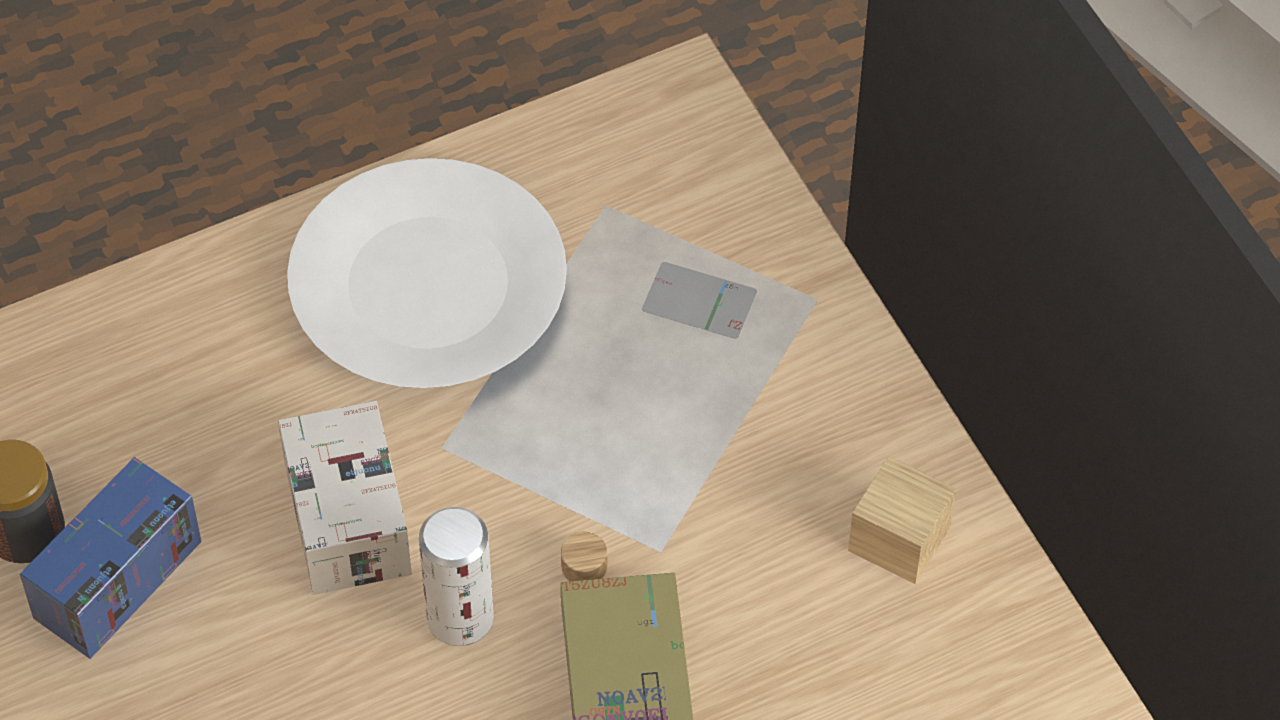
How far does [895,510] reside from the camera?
264.5 cm

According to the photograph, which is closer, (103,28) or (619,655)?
(619,655)

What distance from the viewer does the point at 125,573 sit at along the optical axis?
8.560 ft

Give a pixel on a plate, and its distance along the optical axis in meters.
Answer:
(427, 273), 2.837 meters

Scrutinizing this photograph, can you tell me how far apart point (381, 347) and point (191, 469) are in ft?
0.623

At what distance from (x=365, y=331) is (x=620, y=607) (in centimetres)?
35.5

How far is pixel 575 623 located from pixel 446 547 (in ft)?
0.452

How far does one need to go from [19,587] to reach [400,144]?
110.7cm

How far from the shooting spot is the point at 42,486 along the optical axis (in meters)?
2.620

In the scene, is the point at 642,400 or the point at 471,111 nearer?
the point at 642,400

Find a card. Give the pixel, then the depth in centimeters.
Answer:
(699,300), 282.7 centimeters

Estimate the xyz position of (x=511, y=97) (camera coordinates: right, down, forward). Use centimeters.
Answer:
(-14.2, -29.1, 370.8)

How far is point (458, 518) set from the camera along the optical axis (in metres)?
2.555

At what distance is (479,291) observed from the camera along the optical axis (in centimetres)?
282.8

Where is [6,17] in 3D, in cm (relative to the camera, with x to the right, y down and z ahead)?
(-71.3, -38.6, 376.7)

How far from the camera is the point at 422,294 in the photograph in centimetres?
282.6

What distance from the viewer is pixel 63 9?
3773mm

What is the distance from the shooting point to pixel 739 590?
267.5cm
